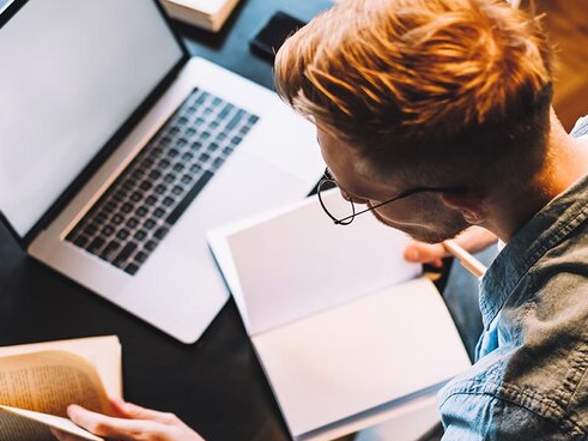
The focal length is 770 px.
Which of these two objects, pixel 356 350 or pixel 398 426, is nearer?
pixel 356 350

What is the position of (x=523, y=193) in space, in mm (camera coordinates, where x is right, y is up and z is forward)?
(218, 26, 724)

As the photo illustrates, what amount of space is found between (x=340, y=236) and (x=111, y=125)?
0.36 meters

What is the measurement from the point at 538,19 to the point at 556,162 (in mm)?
135

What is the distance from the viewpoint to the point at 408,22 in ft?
2.17

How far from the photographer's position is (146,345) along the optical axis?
37.8 inches

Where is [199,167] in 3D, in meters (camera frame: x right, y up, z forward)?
(-0.13, 0.07, 1.06)

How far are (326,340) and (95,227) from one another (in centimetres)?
34

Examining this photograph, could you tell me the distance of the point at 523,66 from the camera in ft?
2.14

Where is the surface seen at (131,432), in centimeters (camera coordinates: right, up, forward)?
(-18, -24, 86)

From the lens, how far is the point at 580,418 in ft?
2.28

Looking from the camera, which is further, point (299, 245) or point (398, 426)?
point (398, 426)

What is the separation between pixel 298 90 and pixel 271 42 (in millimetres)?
452

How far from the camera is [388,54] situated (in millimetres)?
656

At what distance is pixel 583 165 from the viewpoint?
0.76m

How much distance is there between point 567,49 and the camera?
1.95m

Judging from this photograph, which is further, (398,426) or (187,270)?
(398,426)

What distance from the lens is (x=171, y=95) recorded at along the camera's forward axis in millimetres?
1118

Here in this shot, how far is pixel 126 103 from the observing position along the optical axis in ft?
3.52

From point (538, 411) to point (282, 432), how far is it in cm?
33

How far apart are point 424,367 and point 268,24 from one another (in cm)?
56
